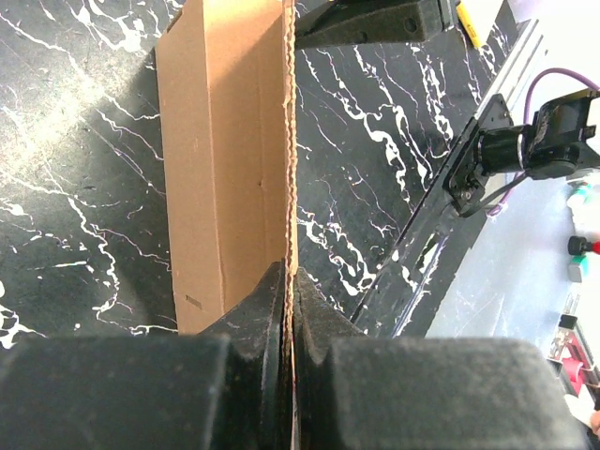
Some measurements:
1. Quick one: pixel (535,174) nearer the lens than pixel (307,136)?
no
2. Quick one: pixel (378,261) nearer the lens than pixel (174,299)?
no
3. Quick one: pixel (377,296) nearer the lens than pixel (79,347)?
no
